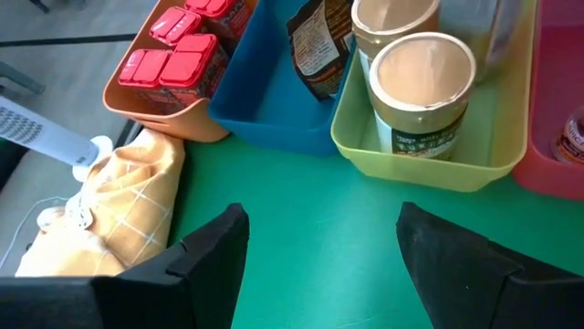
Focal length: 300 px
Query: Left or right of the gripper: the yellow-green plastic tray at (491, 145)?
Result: right
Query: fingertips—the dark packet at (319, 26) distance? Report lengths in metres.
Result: 0.197
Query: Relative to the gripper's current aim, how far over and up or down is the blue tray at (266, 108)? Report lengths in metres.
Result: left 0.044, then up 0.002
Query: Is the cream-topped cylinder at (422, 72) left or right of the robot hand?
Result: right
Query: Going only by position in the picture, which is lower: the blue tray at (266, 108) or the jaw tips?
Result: the jaw tips
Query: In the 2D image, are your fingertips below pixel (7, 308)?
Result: no
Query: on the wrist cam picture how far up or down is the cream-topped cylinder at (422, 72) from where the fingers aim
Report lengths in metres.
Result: up 0.049
